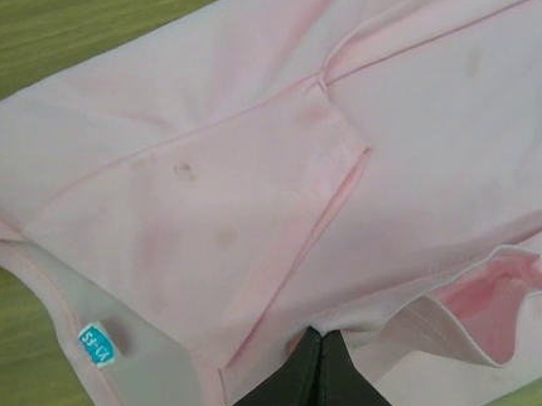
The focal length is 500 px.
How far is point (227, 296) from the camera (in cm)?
27.9
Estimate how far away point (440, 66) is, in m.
0.29
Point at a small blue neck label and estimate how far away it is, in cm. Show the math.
Position in the image: (95, 338)
Edges: (87, 327), (110, 363)
Apparent span = sqrt((110 - 87)^2 + (363 - 327)^2) = 43 px
True span ≈ 2.4 cm
Distance = focal length * true span / apparent span = 500 * 2.4 / 43 = 27.9 cm
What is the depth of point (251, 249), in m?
0.28
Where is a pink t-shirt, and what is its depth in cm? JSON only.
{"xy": [464, 168], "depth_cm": 29.1}
